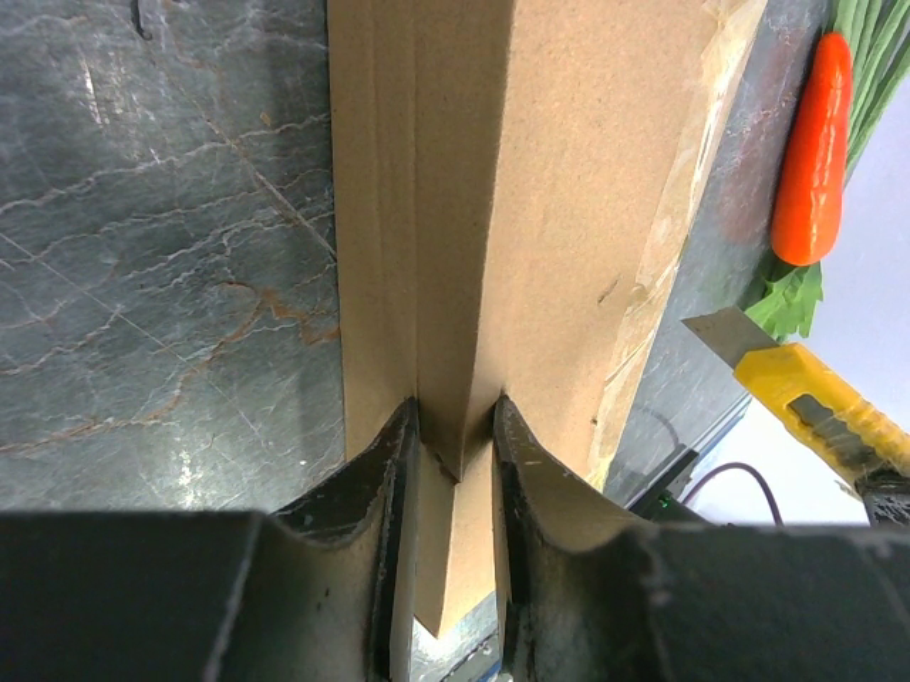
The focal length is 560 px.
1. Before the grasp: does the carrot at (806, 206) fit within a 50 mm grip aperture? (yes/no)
yes
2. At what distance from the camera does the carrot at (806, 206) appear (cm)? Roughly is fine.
roughly 38 cm
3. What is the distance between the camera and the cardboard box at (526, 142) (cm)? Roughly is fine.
roughly 9 cm
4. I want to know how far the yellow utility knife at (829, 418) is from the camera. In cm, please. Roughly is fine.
roughly 15 cm
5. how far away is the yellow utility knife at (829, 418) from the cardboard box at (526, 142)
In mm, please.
roughly 123 mm
